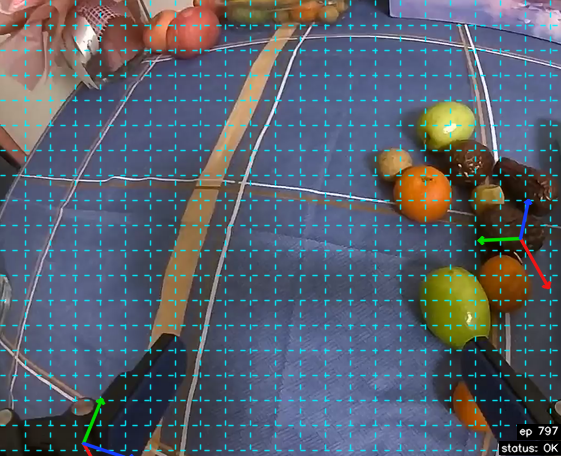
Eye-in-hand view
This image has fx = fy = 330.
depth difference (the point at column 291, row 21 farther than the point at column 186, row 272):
14.8 centimeters.
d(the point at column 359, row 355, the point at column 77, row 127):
47.6 centimeters.
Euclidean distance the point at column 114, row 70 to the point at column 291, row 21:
28.2 centimeters.
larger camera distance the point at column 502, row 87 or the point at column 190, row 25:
The point at column 190, row 25.
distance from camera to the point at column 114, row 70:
43.3 centimeters.
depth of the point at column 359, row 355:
18.4 centimeters.
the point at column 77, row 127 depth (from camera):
41.0 centimeters.
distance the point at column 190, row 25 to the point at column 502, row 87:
37.7 centimeters.
